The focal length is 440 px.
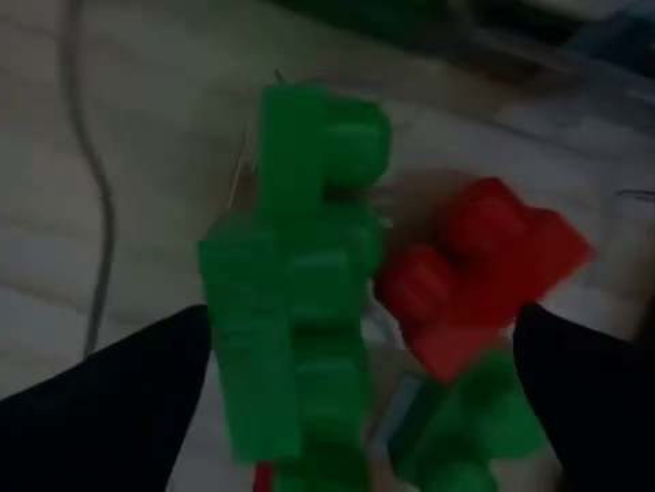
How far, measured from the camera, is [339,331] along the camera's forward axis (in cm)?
12.2

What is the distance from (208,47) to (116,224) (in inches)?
2.89

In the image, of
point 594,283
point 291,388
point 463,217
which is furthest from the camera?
point 594,283

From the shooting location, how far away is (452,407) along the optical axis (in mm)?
160

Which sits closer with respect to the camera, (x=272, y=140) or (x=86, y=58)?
(x=272, y=140)

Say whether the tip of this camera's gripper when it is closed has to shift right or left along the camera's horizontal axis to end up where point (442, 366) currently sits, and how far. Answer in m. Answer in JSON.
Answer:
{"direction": "right", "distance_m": 0.028}

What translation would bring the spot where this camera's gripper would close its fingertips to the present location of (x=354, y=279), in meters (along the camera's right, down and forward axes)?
(-0.002, -0.010, 0.005)

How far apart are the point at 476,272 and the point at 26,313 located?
0.173m

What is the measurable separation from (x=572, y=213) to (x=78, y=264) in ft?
0.623

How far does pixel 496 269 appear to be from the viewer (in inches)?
5.33

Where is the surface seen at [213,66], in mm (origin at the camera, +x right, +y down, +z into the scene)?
(-40, -62, 152)

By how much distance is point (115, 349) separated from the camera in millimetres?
80

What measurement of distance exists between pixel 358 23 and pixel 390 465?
168 millimetres

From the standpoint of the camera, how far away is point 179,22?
5.86 inches

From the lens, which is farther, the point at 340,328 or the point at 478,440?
the point at 478,440

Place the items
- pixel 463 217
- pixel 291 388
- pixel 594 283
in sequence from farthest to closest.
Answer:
pixel 594 283 → pixel 463 217 → pixel 291 388

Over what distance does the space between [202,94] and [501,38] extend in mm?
99

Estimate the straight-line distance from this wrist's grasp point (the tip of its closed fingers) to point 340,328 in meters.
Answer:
0.014

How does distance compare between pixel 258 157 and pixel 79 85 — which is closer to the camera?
pixel 258 157

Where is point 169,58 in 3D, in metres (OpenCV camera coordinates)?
(-0.055, -0.065, 0.152)

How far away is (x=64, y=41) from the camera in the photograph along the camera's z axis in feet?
0.492

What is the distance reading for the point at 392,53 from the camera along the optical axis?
152 mm

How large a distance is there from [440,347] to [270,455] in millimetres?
60

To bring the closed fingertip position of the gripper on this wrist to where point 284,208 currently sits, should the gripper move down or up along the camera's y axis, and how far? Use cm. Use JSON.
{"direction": "up", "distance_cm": 2.9}

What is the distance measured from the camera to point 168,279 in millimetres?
172

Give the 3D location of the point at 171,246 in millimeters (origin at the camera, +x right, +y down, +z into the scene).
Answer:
(-60, 0, 168)

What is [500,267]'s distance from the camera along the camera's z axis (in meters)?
0.135
